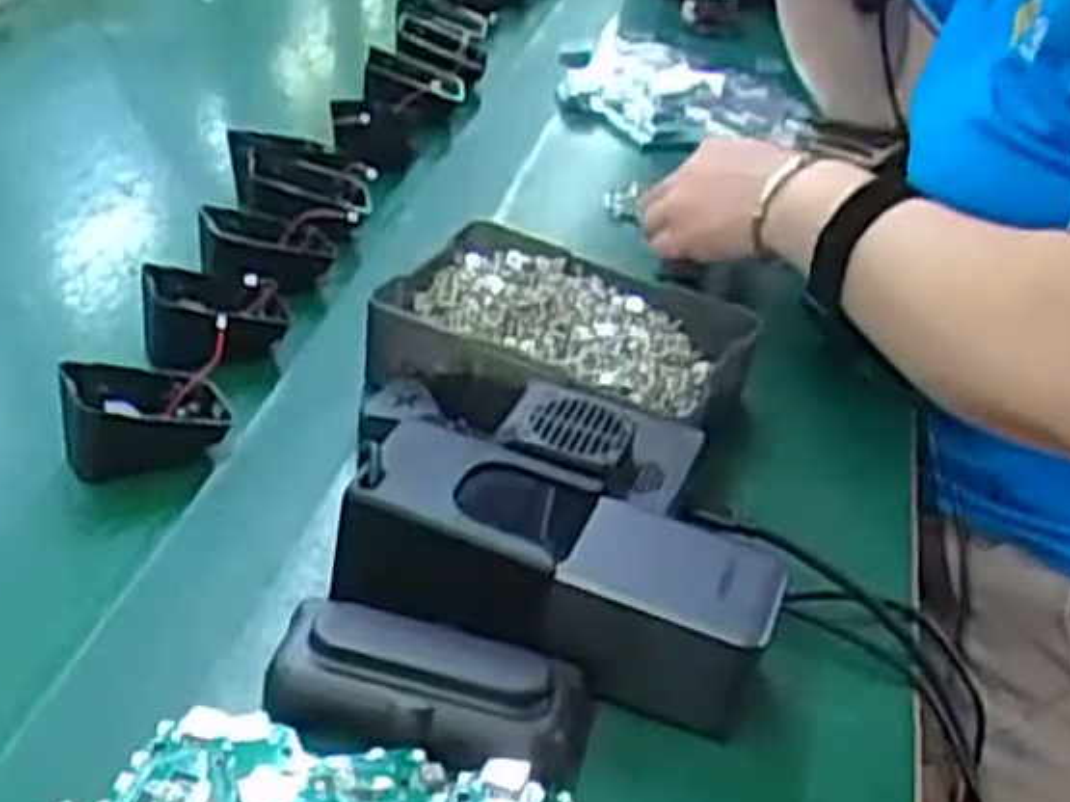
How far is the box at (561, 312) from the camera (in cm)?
64.2
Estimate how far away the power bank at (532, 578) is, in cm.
49.7
